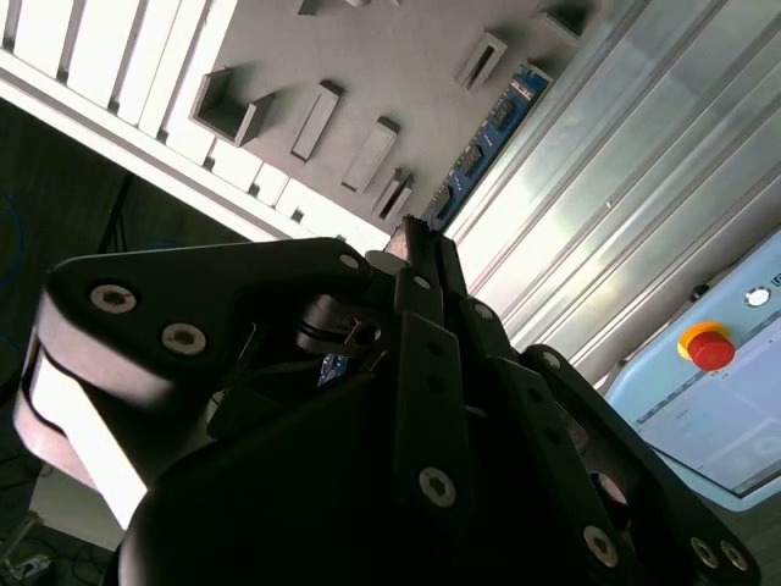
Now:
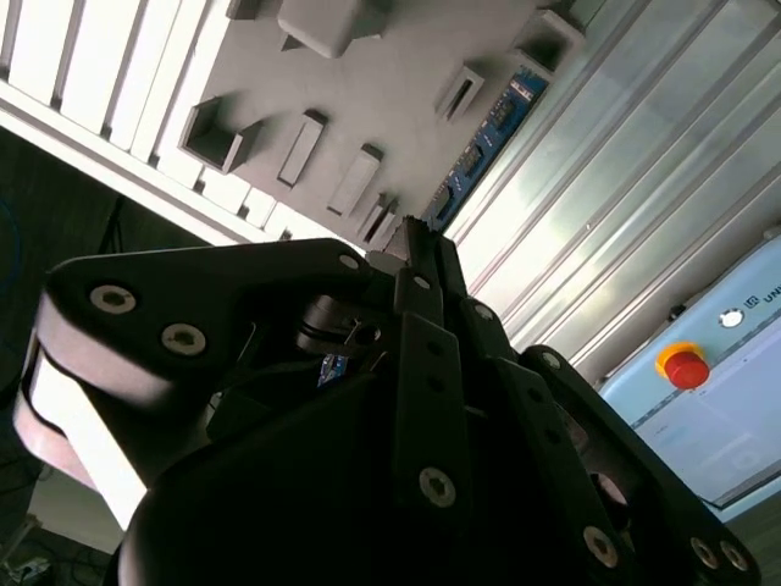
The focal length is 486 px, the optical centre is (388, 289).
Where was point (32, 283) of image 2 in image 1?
[32, 282]
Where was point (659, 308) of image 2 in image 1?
[680, 288]
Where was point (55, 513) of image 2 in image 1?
[56, 510]
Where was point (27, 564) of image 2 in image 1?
[28, 561]
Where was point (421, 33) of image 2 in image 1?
out of view
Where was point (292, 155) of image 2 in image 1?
[306, 129]
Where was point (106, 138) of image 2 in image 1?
[114, 112]
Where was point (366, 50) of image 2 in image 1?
[384, 17]
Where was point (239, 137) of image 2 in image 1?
[253, 107]
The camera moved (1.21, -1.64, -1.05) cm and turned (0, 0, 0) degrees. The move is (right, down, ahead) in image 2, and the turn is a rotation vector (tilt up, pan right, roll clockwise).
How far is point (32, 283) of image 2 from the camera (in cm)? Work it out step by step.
Match in image 1: (32, 282)
Lens distortion: small
Without the rotation = (32, 282) rotated by (0, 0, 0) degrees = (32, 282)
Disparity in y = 282 - 283 = -1 px, too small to triangulate
Estimated depth ≈ 145.1 cm
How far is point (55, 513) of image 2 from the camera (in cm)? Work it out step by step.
Match in image 1: (56, 510)
Lens distortion: small
Without the rotation = (56, 510) rotated by (0, 0, 0) degrees = (56, 510)
Disparity in y = 510 - 513 = -3 px, too small to triangulate
Estimated depth ≈ 175.0 cm
